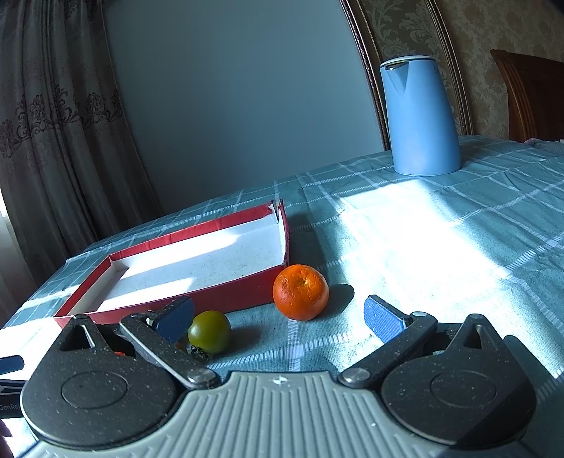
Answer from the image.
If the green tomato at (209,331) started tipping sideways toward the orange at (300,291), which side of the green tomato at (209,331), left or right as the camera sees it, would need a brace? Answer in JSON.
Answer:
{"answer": "right"}
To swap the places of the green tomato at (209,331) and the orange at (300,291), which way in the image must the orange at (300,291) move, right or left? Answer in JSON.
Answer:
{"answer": "left"}
